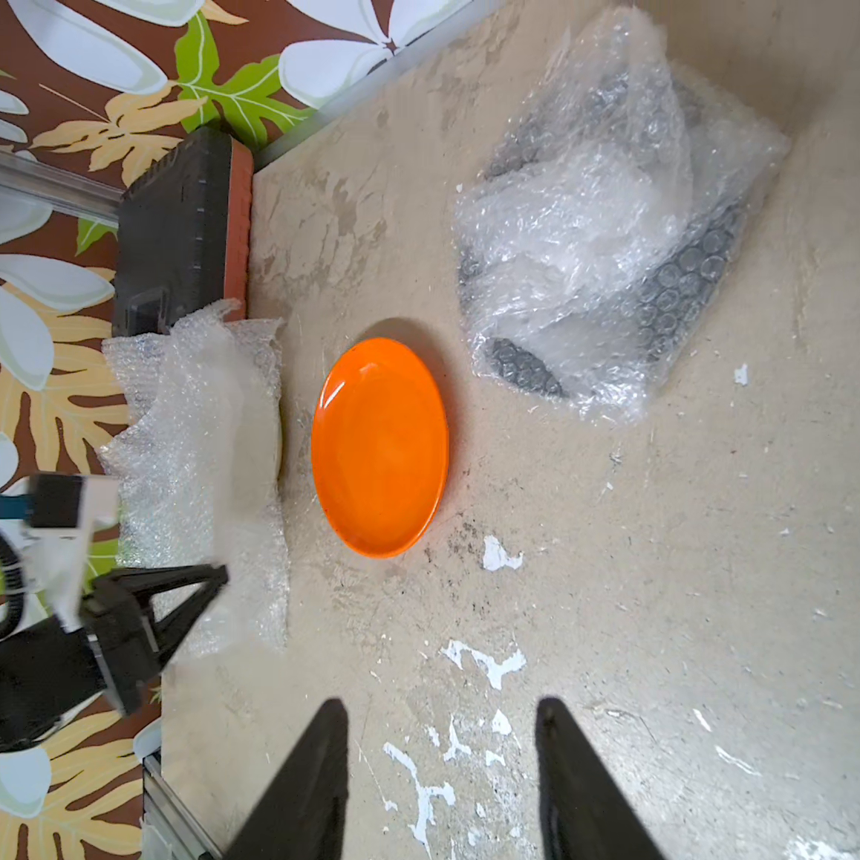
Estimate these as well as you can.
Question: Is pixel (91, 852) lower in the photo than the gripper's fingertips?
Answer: Yes.

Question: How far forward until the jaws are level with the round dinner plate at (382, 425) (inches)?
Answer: Approximately 11.0 in.

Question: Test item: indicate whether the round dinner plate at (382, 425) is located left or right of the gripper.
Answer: Left, judging by the image.

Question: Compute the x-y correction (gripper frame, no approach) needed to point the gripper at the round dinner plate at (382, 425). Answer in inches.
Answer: Shift 1.7 in to the left and 2.7 in down.

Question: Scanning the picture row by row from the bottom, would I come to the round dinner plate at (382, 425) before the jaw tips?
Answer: No.

